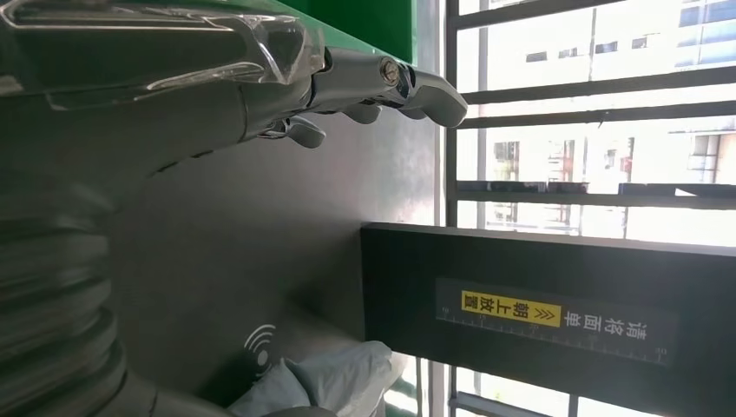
[INFO] camera depth of point (517, 390) (m): 1.32
